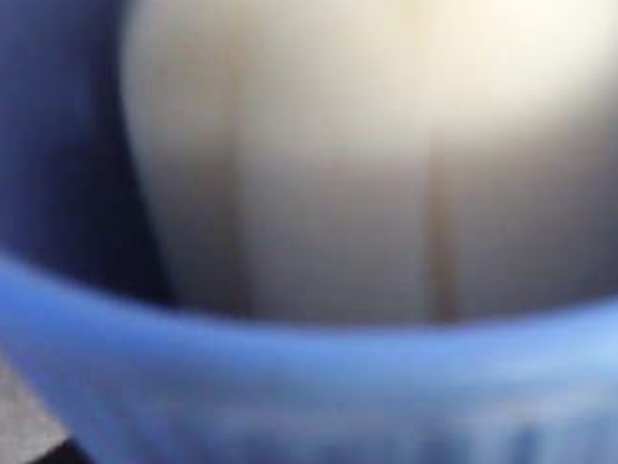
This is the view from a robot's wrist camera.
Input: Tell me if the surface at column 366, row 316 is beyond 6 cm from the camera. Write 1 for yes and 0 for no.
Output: 1
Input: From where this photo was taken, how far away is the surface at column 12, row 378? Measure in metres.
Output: 0.228
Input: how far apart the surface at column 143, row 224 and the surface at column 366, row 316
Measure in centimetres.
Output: 3.0
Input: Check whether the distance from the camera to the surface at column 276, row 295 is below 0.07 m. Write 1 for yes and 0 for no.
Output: 0
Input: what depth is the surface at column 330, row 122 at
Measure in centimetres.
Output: 10.8
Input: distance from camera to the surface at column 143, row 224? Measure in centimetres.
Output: 11.2
